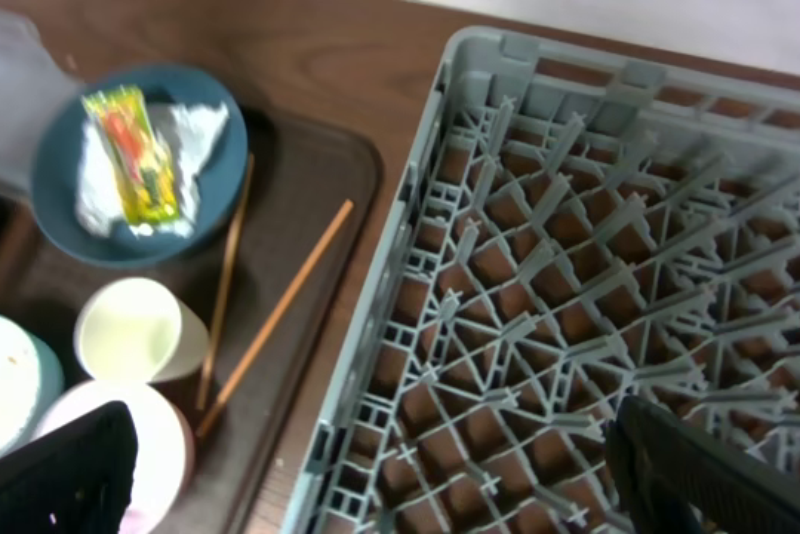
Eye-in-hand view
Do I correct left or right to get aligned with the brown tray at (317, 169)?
left
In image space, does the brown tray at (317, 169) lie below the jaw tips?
no
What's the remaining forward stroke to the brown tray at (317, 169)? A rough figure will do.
15 in
